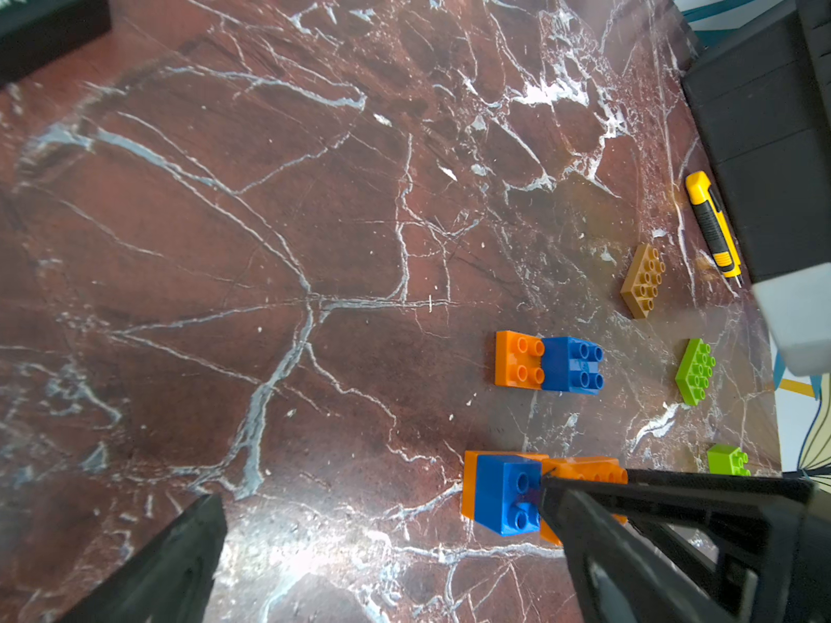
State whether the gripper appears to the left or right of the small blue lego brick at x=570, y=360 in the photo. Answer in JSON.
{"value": "left"}
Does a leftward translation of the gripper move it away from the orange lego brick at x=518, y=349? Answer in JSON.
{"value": true}
